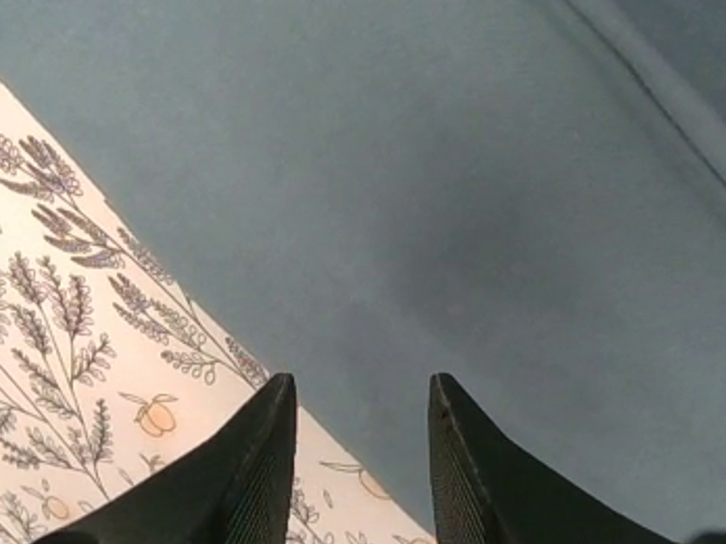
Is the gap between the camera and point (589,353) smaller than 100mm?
No
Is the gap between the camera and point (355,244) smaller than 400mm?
Yes
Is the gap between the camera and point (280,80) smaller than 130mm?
No
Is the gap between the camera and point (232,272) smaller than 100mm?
No
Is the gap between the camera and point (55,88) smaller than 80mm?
No
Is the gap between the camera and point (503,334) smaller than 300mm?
Yes
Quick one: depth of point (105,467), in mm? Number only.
250
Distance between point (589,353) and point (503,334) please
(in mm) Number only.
18
